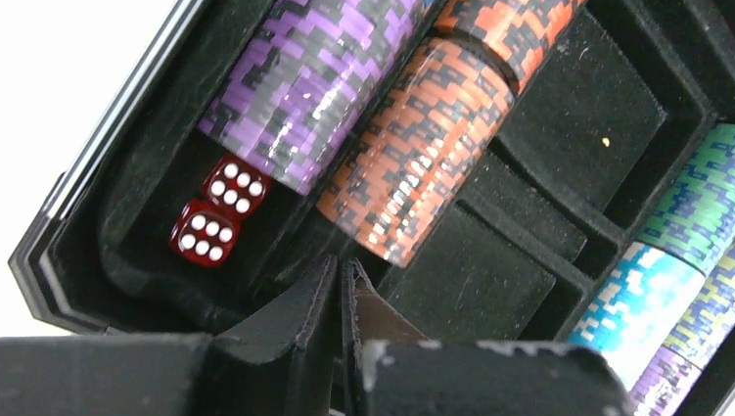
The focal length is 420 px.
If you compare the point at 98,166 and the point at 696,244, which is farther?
the point at 696,244

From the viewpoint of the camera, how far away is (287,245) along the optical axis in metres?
0.148

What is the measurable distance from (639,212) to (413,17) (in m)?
0.156

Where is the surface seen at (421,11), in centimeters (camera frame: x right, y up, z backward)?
(1.6, 5.8, -12.6)

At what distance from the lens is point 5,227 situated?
0.135 meters

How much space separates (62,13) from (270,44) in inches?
2.78

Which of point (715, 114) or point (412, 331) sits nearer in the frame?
point (412, 331)

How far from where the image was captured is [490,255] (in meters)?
0.201

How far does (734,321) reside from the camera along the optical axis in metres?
0.221

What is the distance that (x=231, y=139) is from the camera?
0.366ft

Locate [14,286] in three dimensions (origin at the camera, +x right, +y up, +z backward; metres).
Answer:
(-0.122, -0.027, -0.140)

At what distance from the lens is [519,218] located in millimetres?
201

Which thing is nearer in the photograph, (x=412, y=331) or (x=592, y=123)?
(x=412, y=331)

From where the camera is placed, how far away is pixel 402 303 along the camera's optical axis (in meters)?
0.190

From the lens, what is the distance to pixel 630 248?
0.210m

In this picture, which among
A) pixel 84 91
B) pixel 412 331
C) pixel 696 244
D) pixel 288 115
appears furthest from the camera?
pixel 696 244

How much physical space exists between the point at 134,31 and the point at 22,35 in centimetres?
3.1

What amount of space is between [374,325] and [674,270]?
0.597 feet

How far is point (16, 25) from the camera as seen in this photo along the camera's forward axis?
12.3cm

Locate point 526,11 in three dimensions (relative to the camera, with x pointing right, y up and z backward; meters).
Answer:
(0.049, 0.060, -0.132)

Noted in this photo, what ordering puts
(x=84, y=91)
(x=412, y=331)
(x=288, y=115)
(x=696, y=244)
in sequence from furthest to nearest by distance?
(x=696, y=244), (x=84, y=91), (x=288, y=115), (x=412, y=331)

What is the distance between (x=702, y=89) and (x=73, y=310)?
0.260 meters

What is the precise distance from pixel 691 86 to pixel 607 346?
125 millimetres
